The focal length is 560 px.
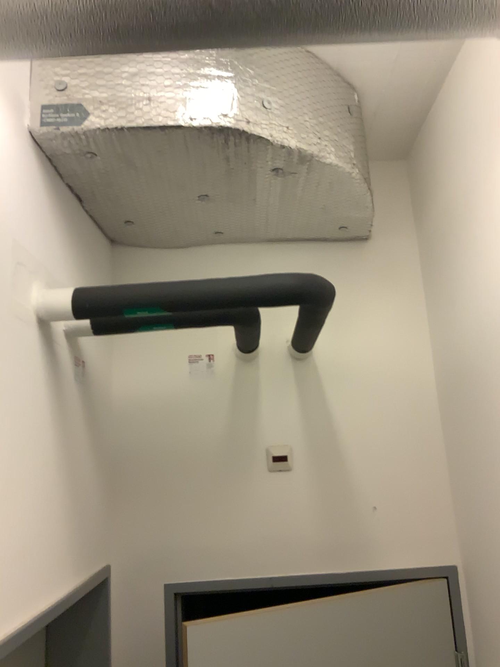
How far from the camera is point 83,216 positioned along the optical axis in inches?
71.6

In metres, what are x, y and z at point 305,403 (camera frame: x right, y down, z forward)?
(0.20, 0.28, 2.04)

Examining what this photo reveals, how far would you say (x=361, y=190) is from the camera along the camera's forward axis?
1.91 m

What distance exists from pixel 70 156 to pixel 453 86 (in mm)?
1159

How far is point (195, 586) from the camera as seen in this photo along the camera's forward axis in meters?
1.84

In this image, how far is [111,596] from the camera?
73.2 inches

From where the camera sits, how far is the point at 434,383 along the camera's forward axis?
80.0 inches

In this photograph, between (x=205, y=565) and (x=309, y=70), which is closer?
(x=309, y=70)

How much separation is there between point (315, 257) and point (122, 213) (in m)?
0.76

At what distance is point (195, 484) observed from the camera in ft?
6.45

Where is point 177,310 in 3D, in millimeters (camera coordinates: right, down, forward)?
(-187, -42, 1453)

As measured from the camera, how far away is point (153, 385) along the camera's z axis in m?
2.04

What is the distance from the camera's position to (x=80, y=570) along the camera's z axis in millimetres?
1530

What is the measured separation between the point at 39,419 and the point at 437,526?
4.61 ft

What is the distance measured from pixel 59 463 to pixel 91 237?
2.62 feet

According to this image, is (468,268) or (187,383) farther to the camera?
(187,383)

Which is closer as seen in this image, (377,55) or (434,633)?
(377,55)

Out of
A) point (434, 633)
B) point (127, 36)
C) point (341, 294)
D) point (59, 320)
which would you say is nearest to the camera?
point (127, 36)

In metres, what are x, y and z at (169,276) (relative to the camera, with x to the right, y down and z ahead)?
(-0.31, -0.19, 2.17)

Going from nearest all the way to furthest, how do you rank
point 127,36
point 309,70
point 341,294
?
point 127,36, point 309,70, point 341,294

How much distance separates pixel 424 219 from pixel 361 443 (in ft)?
2.81

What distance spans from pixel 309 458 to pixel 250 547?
0.37m

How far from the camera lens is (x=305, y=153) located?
5.11 feet
